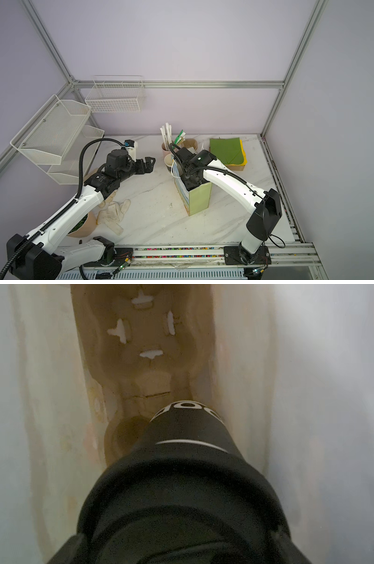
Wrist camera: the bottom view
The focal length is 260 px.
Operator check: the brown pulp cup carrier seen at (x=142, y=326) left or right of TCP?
left
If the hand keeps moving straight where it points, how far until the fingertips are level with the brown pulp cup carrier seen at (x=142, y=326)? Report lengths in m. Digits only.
0.185
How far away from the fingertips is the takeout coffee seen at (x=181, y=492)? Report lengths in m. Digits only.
0.028
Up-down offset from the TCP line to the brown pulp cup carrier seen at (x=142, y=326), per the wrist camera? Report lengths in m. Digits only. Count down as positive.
-0.037
